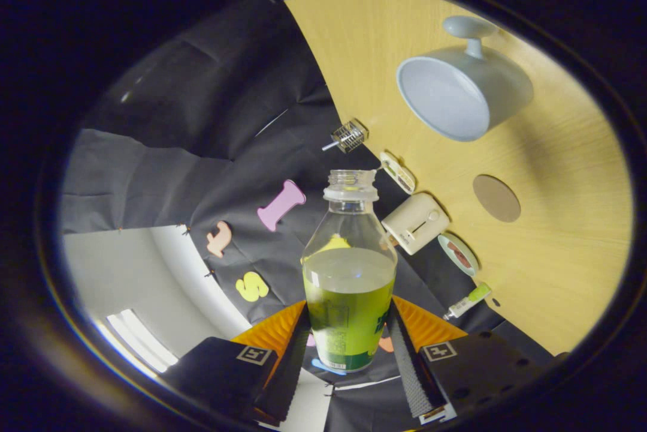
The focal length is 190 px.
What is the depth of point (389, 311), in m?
0.126
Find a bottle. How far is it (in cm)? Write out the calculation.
Location: (350, 255)
Edges: (302, 270), (395, 270)
Size in pixels = 395 - 302 = 93 px
Actual size ~ 5.6 cm
Distance = focal length * actual size / size in pixels = 190 * 5.6 / 93 = 11.4 cm
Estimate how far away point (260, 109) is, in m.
0.747
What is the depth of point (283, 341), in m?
0.080
